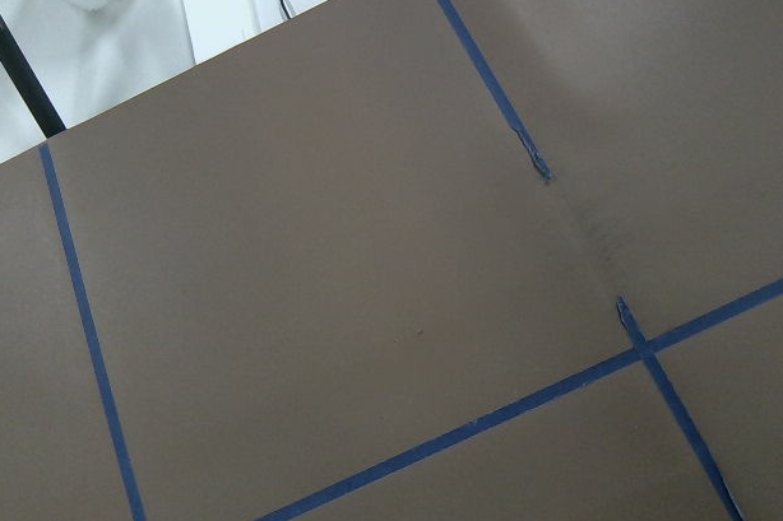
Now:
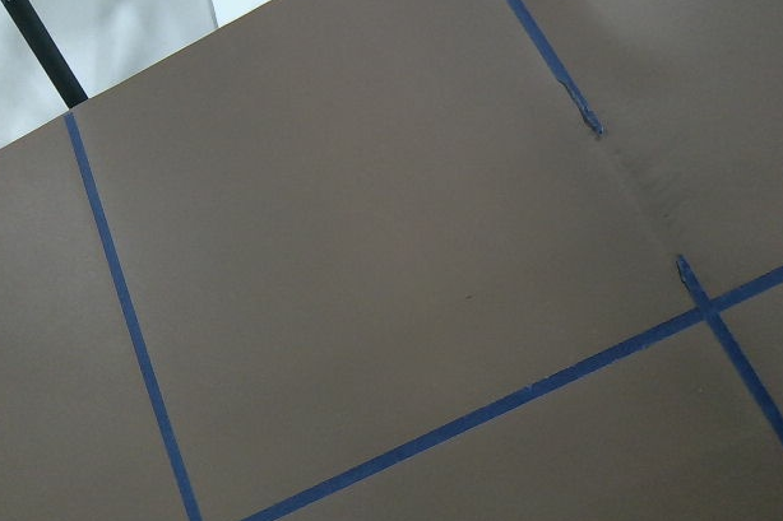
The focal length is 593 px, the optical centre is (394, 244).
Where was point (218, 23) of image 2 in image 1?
[196, 60]
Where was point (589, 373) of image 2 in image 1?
[532, 409]
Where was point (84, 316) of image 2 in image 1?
[49, 343]
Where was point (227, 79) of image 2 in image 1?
[198, 116]
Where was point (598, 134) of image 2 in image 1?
[547, 179]
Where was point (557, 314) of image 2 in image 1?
[504, 351]
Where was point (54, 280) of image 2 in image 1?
[20, 307]
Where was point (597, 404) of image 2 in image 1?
[539, 439]
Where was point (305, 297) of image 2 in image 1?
[264, 329]
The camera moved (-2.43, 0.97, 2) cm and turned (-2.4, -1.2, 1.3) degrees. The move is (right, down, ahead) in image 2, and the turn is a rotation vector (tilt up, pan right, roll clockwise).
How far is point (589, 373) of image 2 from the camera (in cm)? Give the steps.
Match in image 1: (532, 409)
Lens distortion: small
Without the rotation = (532, 409) rotated by (2.4, 1.2, -1.3) degrees = (547, 380)
Parallax in x = 547 - 589 = -42 px
Pixels from centre = 547 - 394 = 153 px
Depth = (focal length * move right - pixels from centre * move ahead) / parallax = (593 * (-2.43) - 153 * 2) / (-42) = (-1440.99 - 306) / (-42) = -1746.99 / (-42) = 41.6 cm
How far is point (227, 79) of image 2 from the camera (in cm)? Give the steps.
Match in image 1: (198, 116)
Lens distortion: small
Without the rotation = (198, 116) rotated by (2.4, 1.2, -1.3) degrees = (207, 95)
Parallax in x = 207 - 227 = -20 px
Pixels from centre = 207 - 394 = -187 px
Depth = (focal length * move right - pixels from centre * move ahead) / parallax = (593 * (-2.43) - (-187) * 2) / (-20) = (-1440.99 - (-374)) / (-20) = -1066.99 / (-20) = 53.3 cm
